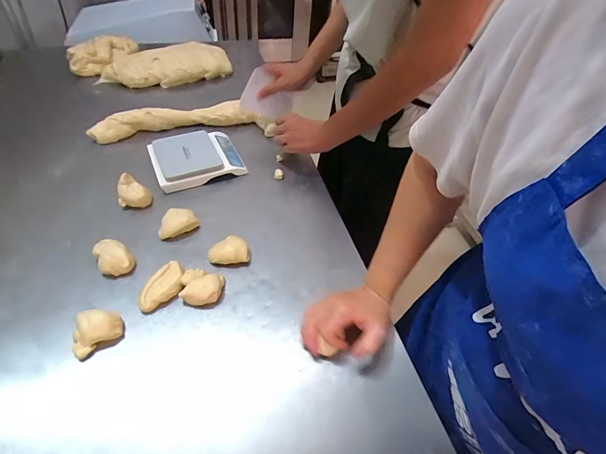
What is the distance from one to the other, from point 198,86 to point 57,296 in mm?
717

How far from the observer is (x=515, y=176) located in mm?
234

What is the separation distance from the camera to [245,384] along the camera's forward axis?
1.587ft

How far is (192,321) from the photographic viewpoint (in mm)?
529

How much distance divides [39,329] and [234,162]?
18.05 inches

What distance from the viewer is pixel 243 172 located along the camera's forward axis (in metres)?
0.756

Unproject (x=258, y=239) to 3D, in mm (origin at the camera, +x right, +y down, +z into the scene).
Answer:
(-83, 22, 637)

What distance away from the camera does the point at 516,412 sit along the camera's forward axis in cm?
35.8

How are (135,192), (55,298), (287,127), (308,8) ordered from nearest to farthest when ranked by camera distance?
(55,298) < (135,192) < (287,127) < (308,8)

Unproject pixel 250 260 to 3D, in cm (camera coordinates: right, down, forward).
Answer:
(-9.2, 6.0, 60.6)

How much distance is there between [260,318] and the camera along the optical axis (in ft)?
1.773

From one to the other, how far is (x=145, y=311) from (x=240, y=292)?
0.148 meters

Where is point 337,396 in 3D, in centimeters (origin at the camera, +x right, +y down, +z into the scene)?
(4.8, 23.8, 48.1)

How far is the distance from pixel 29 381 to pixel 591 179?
2.130ft

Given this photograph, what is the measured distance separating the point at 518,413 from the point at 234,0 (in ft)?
7.163

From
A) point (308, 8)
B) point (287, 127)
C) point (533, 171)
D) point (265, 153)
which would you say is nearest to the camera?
point (533, 171)

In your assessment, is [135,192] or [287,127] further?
[287,127]

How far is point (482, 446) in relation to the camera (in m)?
0.405

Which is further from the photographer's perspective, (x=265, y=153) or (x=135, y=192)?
(x=265, y=153)

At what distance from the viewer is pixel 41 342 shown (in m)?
0.496

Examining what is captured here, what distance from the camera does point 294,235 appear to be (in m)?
0.653

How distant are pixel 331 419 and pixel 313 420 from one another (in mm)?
23

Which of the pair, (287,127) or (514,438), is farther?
(287,127)
